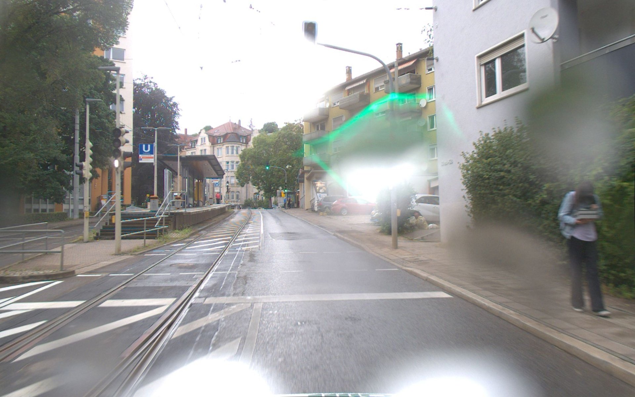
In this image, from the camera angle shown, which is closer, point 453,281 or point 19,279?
point 453,281

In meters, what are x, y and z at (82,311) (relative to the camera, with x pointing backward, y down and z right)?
(-7.45, 1.54, -3.35)

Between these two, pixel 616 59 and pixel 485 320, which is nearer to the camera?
pixel 485 320

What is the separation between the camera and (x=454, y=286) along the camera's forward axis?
872 centimetres

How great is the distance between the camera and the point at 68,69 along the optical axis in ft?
106

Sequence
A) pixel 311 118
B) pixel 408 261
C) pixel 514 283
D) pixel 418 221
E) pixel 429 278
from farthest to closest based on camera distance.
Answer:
pixel 311 118, pixel 418 221, pixel 408 261, pixel 429 278, pixel 514 283

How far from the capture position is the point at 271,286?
9.25 metres

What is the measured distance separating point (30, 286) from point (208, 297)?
3.67m

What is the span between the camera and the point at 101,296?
28.0 ft

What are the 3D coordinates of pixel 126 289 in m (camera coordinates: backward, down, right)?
(-9.14, 1.54, -3.36)

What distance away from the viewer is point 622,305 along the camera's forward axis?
6986mm

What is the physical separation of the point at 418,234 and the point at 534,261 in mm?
9450

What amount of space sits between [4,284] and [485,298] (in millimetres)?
8585

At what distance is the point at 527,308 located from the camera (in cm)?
691

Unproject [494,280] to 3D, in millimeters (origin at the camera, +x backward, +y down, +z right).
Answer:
(-9350, 1412, 3009)

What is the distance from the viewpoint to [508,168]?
11.0m

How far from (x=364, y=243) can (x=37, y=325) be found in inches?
439

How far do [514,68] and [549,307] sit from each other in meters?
12.5

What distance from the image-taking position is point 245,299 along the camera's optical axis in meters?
8.19

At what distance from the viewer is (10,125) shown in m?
29.2

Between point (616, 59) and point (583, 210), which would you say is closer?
point (583, 210)

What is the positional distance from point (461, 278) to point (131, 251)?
10.4 meters

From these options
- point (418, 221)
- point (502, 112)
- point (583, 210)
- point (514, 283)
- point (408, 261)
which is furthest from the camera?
point (418, 221)
